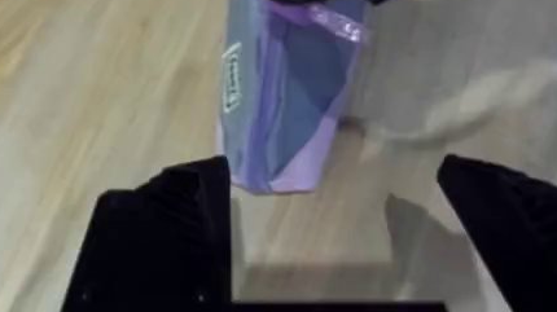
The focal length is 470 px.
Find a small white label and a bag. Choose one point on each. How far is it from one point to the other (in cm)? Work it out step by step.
Small white label: at (233, 93), depth ~ 29.1 cm
Bag: at (293, 44), depth ~ 25.3 cm
Difference across the image ~ 3.9 cm
Depth difference = 29.1 - 25.3 = 3.8 cm
Distance = sqrt(difference across the image**2 + depth difference**2) = sqrt(3.9**2 + 3.8**2) = 5.4 cm
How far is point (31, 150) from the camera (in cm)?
35.1
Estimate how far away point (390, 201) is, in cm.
30.9
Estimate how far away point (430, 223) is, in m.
0.302
